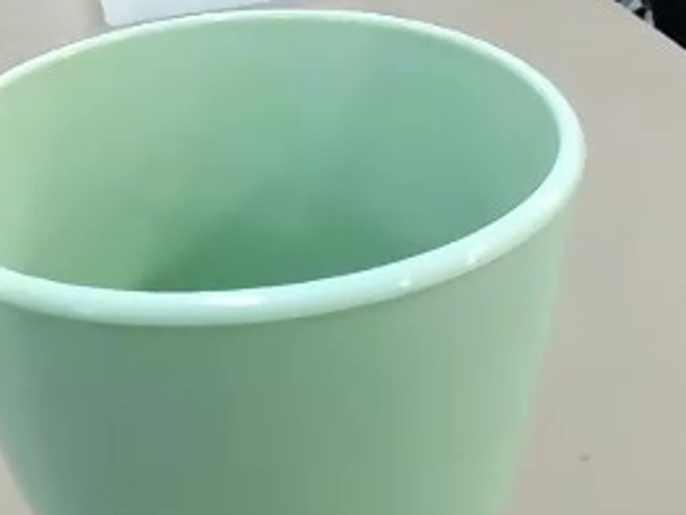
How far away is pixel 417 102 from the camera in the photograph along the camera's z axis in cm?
14.8

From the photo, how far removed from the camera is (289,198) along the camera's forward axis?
0.538ft

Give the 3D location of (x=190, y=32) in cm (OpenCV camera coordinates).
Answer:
(-2.4, -3.7, 15.1)

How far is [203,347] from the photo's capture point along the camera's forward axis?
8.6 centimetres

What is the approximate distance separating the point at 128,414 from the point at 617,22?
0.607 m

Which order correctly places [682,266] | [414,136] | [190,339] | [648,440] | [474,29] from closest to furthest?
1. [190,339]
2. [414,136]
3. [648,440]
4. [682,266]
5. [474,29]

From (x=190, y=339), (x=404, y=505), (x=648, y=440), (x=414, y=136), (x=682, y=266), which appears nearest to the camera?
(x=190, y=339)

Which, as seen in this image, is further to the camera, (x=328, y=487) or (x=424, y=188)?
(x=424, y=188)

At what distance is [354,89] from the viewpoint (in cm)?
15.3

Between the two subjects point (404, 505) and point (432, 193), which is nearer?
point (404, 505)

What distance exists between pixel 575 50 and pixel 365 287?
53.1cm

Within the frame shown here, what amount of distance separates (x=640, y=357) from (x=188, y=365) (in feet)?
0.877

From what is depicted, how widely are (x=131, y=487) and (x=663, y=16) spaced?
202.9 centimetres

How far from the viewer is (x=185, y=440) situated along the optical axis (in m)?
0.094

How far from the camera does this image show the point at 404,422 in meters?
0.099

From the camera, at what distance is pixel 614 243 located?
0.388 m

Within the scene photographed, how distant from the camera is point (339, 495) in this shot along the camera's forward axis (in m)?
0.101

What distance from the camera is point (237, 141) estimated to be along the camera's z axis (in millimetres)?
159

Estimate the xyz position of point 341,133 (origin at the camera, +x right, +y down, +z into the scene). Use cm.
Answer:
(0.0, -2.1, 15.7)

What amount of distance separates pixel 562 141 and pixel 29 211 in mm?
80

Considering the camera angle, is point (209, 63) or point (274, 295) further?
point (209, 63)

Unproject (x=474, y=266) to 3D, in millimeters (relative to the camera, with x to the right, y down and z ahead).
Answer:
(13, 1, 92)

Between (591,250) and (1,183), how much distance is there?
0.293 m
